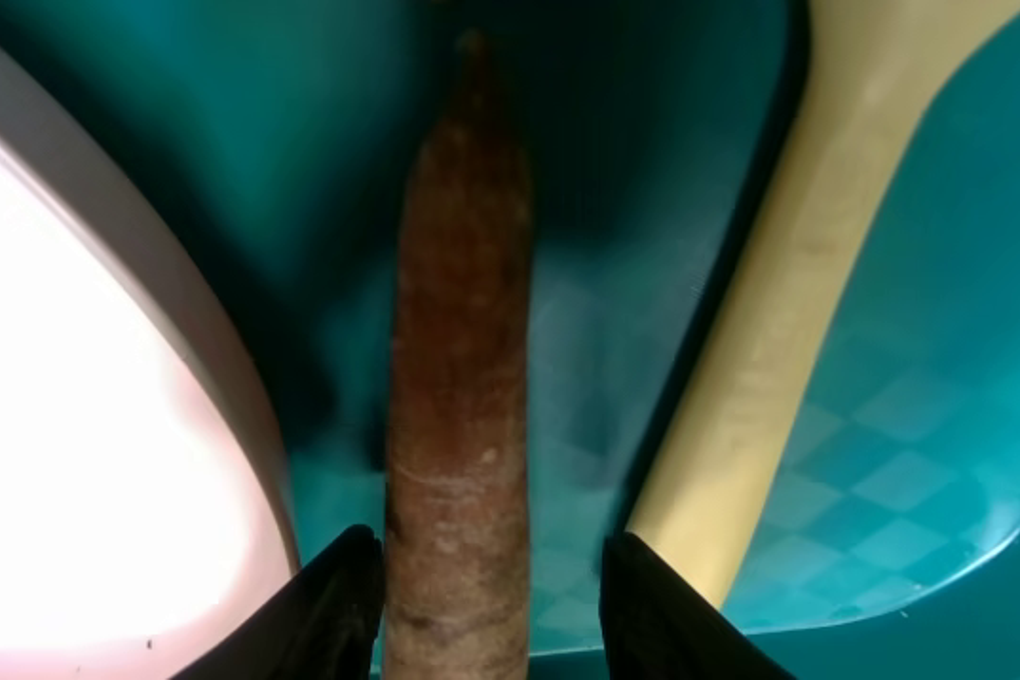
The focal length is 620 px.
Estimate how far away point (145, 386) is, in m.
0.090
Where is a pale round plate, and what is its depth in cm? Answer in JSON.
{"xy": [56, 377], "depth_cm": 9.1}
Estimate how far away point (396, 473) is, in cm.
8.0
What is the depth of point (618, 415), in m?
0.096
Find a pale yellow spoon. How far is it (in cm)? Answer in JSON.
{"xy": [777, 321], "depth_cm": 7.8}
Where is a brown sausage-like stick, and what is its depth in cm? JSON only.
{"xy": [453, 377], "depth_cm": 7.1}
